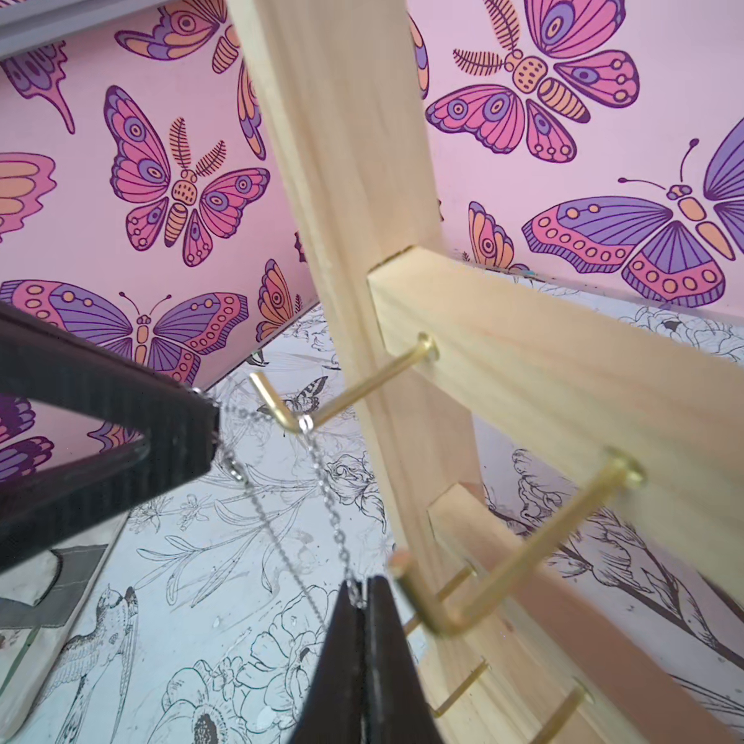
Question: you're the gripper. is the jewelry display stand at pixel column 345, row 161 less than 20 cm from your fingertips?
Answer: yes

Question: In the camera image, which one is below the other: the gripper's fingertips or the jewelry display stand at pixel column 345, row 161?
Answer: the gripper's fingertips

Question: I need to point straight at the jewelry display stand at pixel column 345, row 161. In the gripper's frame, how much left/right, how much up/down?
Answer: left: 0.5 cm, up: 8.4 cm

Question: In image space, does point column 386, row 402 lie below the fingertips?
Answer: no

